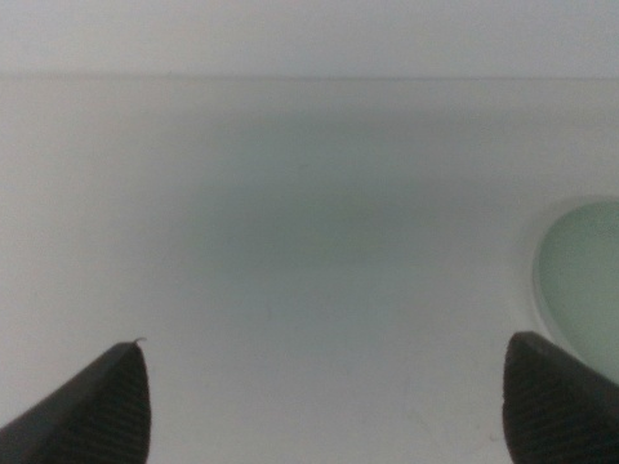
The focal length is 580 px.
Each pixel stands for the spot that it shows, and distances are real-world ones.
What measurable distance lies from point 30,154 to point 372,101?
0.33m

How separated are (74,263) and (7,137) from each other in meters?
0.16

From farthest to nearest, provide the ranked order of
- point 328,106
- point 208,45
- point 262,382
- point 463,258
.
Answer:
point 328,106, point 208,45, point 463,258, point 262,382

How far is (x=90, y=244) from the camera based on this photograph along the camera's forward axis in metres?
0.45

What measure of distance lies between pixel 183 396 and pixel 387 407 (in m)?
0.14

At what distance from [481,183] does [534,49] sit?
0.16 m

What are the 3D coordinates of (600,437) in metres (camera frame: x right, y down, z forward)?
(0.042, 0.030, 0.085)

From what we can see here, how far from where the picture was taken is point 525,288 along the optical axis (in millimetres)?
473

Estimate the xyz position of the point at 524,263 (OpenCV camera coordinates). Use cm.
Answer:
(17.8, 2.6, 48.8)

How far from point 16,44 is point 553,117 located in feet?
1.71

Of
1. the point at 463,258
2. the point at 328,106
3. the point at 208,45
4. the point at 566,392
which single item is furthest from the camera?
the point at 328,106

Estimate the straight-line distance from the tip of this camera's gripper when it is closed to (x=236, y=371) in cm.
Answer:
29.4

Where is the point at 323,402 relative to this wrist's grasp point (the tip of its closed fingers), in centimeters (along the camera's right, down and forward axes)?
(0.6, 8.4, 27.6)

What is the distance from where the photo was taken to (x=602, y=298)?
47.3cm

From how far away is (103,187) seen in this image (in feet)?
1.61

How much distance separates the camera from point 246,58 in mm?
554

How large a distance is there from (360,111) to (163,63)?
0.20 meters

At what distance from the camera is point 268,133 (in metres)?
0.55

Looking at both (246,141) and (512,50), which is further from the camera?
(512,50)

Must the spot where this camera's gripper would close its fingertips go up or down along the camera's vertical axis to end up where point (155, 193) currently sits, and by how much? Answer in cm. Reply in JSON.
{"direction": "up", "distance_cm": 6.3}

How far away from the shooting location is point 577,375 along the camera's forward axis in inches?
3.82

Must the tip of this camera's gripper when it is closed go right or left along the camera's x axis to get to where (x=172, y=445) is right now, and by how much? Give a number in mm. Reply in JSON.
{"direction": "left", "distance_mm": 90}

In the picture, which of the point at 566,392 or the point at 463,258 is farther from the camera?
the point at 463,258

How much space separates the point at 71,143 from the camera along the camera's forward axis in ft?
1.70

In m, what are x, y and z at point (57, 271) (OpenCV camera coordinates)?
(-0.188, 0.029, 0.437)

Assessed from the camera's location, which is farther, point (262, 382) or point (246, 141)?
point (246, 141)

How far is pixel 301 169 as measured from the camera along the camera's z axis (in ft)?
1.73
